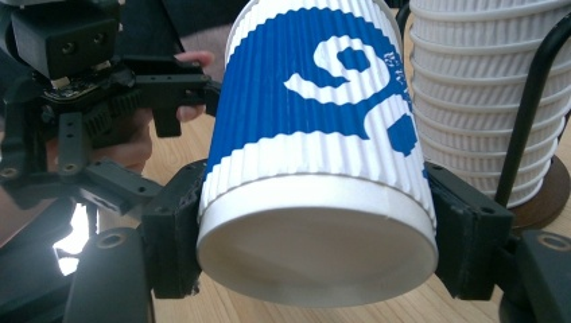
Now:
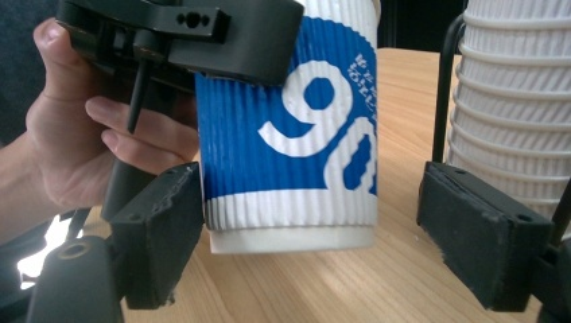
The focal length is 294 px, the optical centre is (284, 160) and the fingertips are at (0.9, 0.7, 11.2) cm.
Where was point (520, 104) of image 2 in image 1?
[458, 89]
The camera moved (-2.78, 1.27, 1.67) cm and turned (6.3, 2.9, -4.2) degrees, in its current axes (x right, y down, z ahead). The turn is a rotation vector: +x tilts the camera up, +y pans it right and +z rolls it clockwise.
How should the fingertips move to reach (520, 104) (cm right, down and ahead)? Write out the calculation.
Match in image 1: (458, 89)
Lens distortion: small
Corrected for the turn = (458, 89) rotated by (-6.3, -2.9, 4.2) degrees = (439, 136)
Shift in x = 439 - 520 = -81 px
Pixels from centre = 439 - 284 = 155 px
Depth = (focal length · move right - pixels from centre · move ahead) / shift = (294 · (-2.78) - 155 · 1.67) / (-81) = (-817.32 - 258.85) / (-81) = -1076.17 / (-81) = 13.3 cm
Right of the camera = (x - centre x) · depth / focal length = (520 - 284) · 13.3 / 294 = 10.7 cm
Down from the camera = (y - centre y) · depth / focal length = (104 - 160) · 13.3 / 294 = -2.5 cm
Offset = (right, down, depth) - fingertips = (10.7, -2.5, 13.3) - (0.9, 0.7, 11.2) = (9.8, -3.2, 2.1) cm
Would closing now pinch that exact spot? no
